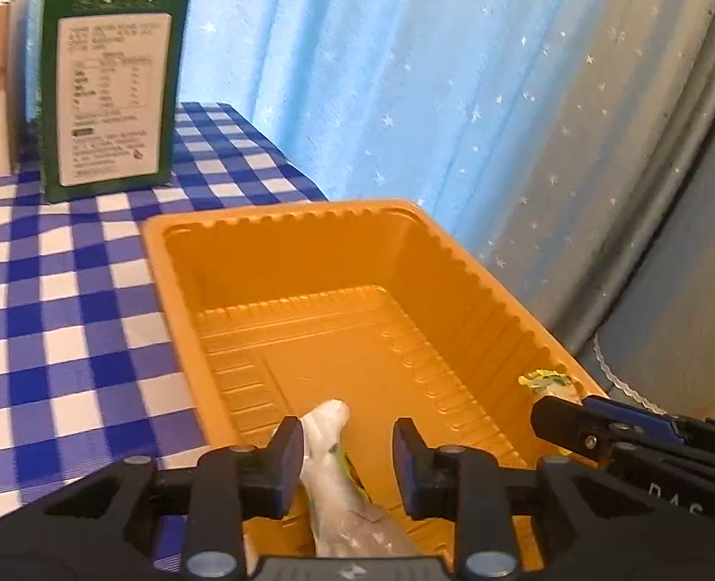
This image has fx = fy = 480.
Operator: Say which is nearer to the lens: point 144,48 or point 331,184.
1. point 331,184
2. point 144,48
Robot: 2.
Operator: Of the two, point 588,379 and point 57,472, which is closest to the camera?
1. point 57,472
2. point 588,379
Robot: 1.
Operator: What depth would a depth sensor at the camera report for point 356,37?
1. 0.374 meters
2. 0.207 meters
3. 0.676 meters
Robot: 3.
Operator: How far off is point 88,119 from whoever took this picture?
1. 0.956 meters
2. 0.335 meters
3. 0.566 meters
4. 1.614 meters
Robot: 2.
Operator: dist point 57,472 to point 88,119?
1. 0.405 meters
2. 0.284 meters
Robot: 2.
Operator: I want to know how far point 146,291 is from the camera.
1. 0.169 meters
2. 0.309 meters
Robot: 2.
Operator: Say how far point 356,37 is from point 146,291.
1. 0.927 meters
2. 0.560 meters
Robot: 2.
